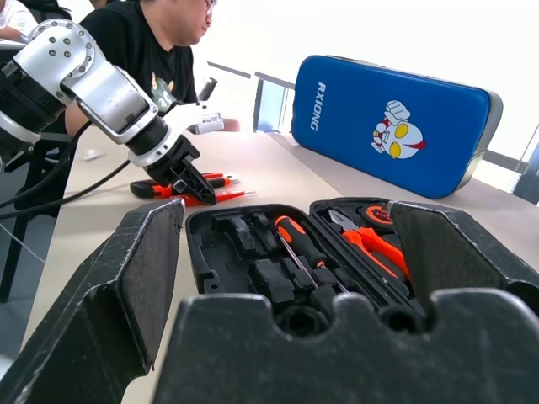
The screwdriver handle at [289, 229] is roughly 0.023 metres across.
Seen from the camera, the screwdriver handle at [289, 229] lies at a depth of 0.361 metres.
